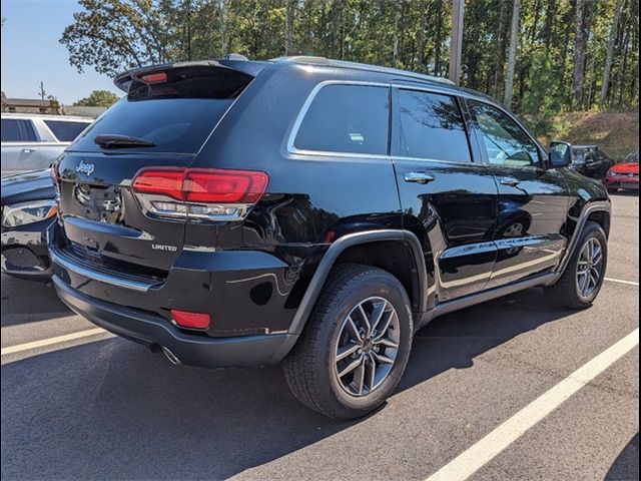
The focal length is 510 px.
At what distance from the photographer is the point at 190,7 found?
167 inches

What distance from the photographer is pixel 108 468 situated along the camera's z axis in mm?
2305

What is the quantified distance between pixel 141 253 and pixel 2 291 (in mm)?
3292

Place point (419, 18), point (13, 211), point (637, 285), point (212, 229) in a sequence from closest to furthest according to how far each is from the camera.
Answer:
point (212, 229)
point (13, 211)
point (637, 285)
point (419, 18)

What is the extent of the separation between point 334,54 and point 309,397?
7.84 metres

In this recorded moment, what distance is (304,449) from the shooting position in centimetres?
249

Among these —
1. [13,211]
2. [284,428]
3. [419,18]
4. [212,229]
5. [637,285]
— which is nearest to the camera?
[212,229]

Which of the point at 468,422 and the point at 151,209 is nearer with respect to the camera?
the point at 151,209

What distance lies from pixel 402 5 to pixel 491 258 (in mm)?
4425

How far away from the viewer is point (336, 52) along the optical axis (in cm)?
920

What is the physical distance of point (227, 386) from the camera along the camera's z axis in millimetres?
3092

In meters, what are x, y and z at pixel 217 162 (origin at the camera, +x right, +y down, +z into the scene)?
(-0.44, -0.34, 2.19)

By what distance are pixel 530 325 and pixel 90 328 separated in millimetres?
3595

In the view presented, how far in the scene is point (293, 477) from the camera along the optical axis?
2.29 m

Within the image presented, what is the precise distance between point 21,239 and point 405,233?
3.05m

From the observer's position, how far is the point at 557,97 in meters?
12.2

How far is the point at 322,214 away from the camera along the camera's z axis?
7.94 feet

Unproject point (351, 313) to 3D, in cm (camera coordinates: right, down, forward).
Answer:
(16, 38, 267)

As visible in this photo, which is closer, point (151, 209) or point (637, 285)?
point (151, 209)

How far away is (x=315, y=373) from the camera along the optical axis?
8.21 ft

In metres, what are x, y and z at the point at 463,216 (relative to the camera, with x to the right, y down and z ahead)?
(0.92, -0.15, 3.26)

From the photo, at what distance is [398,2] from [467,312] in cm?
431

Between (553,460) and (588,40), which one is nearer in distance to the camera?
(553,460)
